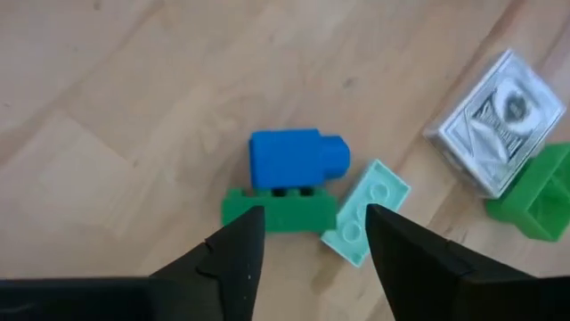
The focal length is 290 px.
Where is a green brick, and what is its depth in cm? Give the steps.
Position in the image: (278, 211)
Endpoints: (221, 210), (337, 210)
Span in the image = 337 - 221 = 116 px
Physical span: about 6.4 cm
Distance = focal length * physical span / span in the image = 290 * 6.4 / 116 = 16.0 cm
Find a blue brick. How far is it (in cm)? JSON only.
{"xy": [294, 160], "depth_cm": 16.0}
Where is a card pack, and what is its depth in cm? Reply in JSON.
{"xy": [494, 122], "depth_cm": 20.6}
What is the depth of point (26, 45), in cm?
16.4
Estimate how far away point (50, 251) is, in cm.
16.0
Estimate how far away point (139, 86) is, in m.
0.176
